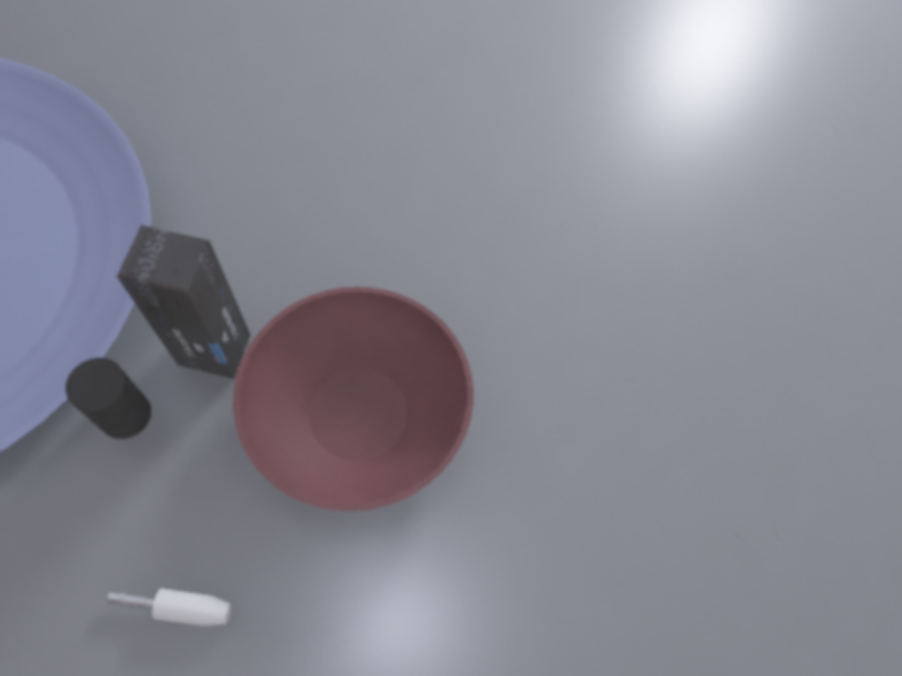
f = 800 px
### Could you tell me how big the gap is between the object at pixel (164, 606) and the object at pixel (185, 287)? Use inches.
Approximately 3.3 in

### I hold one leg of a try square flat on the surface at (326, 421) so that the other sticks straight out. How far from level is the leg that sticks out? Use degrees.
Approximately 90 degrees

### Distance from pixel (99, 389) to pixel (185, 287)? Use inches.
Approximately 2.4 in

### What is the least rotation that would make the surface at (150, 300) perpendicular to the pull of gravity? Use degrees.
Approximately 90 degrees

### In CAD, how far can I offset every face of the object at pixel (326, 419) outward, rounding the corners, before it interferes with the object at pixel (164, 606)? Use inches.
Approximately 1.7 in

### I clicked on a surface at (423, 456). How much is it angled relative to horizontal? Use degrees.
Approximately 43 degrees

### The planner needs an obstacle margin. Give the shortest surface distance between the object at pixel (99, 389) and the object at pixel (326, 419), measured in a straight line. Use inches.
Approximately 1.5 in

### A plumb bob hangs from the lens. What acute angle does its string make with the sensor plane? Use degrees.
Approximately 65 degrees

